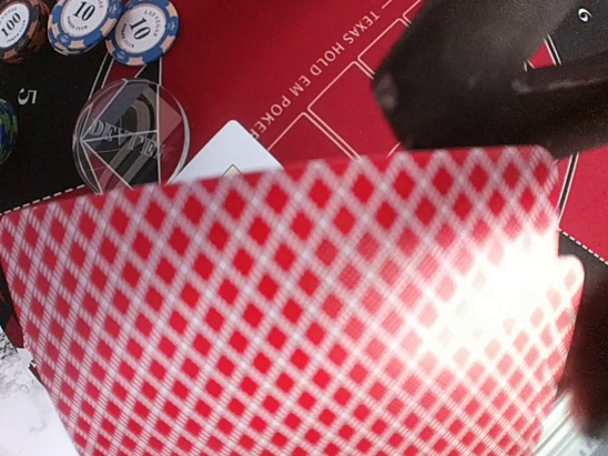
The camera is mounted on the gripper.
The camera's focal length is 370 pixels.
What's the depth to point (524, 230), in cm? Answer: Close to 3.4 centimetres.
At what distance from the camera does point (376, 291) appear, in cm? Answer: Approximately 3.4 centimetres.
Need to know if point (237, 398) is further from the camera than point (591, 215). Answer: No.
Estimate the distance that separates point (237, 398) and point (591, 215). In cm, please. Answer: Close to 25.7 centimetres.
